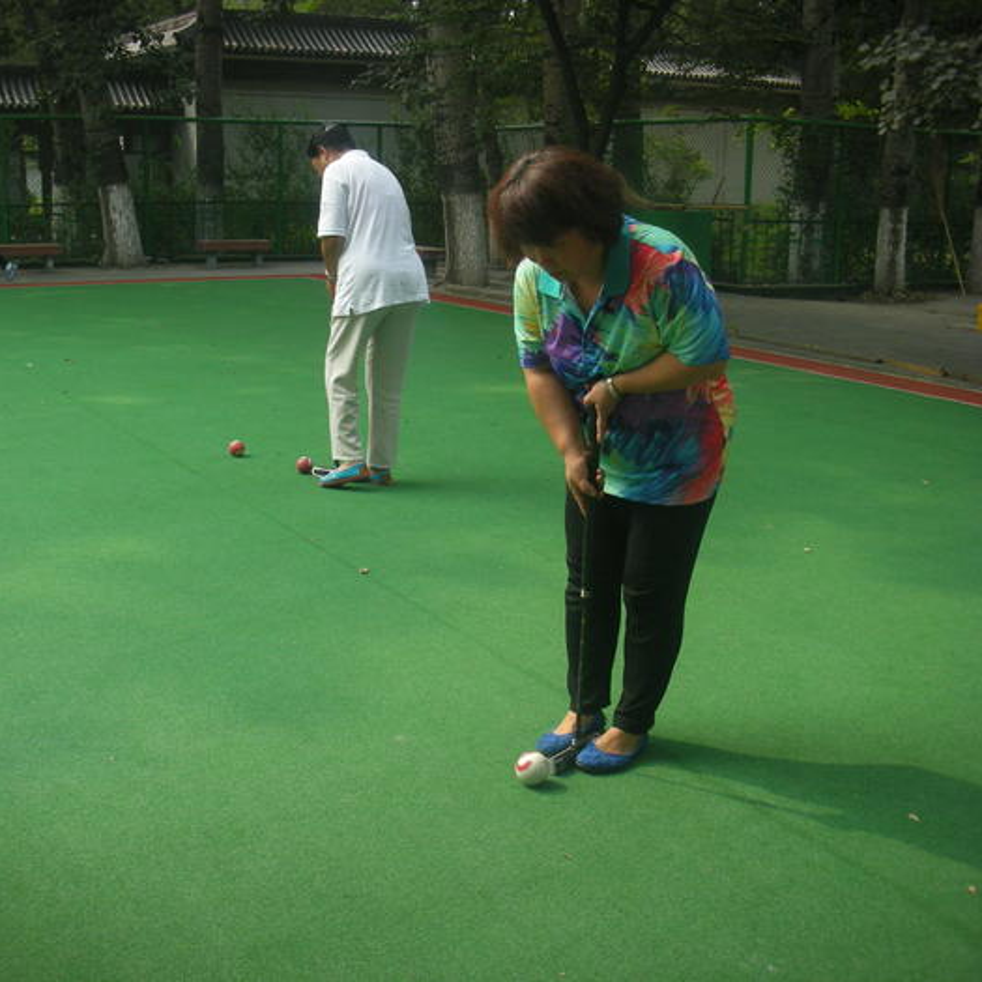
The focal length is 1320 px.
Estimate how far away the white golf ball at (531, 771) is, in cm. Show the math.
Endpoints: (513, 768), (554, 768)
True size ≈ 9.2 cm
Size in pixels = 554 - 513 = 41 px
Depth = focal length × true size / size in pixels = 1320 × 9.2 / 41 = 296.2 cm
